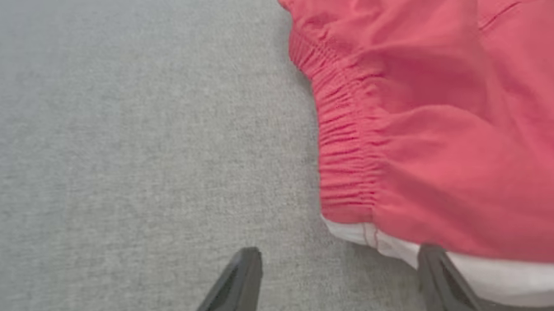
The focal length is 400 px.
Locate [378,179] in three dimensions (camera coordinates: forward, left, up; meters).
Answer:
(0.122, -0.031, -0.007)

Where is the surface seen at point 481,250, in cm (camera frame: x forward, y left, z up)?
(10.8, -5.9, -2.7)

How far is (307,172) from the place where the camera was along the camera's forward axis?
0.168 m

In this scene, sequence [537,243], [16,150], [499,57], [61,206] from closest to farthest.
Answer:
[537,243] < [61,206] < [16,150] < [499,57]

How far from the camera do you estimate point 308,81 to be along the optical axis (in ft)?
0.709

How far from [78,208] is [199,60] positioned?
11.0cm

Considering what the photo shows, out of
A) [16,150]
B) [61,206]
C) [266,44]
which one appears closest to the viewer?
[61,206]

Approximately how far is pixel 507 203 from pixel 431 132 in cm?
3.2

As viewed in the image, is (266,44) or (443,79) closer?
(443,79)

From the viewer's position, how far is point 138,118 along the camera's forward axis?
7.83 inches

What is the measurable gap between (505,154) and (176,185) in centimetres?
12.0

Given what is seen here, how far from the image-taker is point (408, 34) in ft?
0.516

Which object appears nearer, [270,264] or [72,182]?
[270,264]

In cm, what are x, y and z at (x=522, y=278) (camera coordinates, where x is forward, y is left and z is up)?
(10.4, -7.0, -3.5)

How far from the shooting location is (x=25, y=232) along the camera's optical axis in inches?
6.01

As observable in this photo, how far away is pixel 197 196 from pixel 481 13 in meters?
0.197

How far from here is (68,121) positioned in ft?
0.656

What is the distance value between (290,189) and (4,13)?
0.848 feet

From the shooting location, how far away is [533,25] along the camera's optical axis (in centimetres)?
21.3

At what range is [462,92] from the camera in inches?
5.84

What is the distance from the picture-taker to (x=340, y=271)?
0.439 ft

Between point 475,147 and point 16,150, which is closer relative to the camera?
point 475,147

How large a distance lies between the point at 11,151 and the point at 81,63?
0.072 meters
